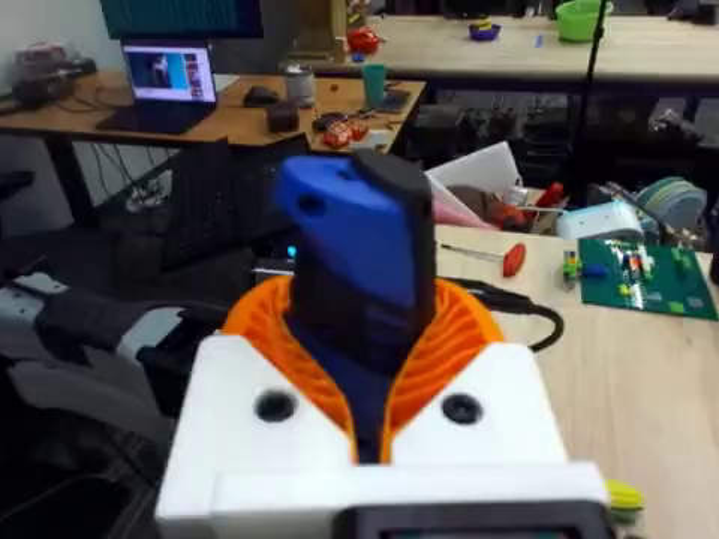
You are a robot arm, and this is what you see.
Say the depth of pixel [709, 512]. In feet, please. ~1.6 ft
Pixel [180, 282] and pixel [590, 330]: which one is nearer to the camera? Pixel [590, 330]
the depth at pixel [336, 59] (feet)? ~7.3 ft
